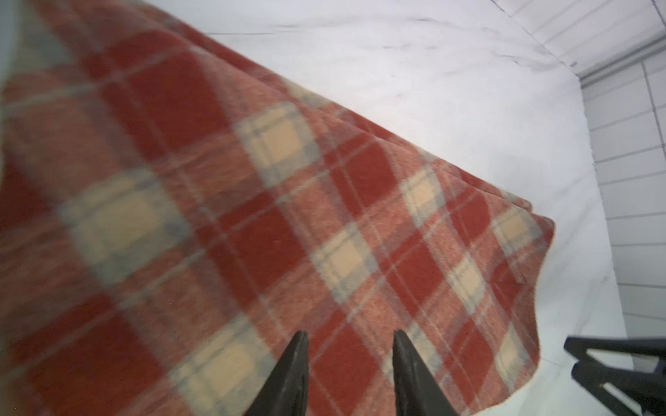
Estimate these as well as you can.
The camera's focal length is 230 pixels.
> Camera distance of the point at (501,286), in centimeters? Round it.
26 centimeters
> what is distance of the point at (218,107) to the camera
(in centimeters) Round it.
15 centimeters
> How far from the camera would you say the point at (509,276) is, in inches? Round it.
11 inches
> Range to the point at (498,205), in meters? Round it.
0.27 meters
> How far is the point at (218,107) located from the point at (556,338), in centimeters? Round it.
50 centimeters
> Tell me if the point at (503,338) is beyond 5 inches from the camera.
Yes
